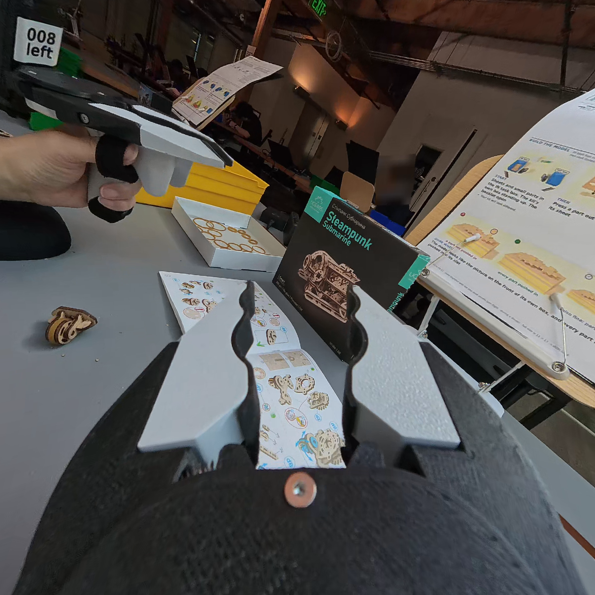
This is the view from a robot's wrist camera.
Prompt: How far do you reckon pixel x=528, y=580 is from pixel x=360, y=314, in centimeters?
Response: 7.6 centimeters

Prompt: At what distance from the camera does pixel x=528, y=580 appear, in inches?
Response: 1.5 inches

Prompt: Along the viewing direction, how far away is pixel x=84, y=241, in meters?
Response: 0.329 meters

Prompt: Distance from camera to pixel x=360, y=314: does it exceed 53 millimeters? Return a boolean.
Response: True

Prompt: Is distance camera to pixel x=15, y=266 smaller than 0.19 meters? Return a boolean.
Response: False

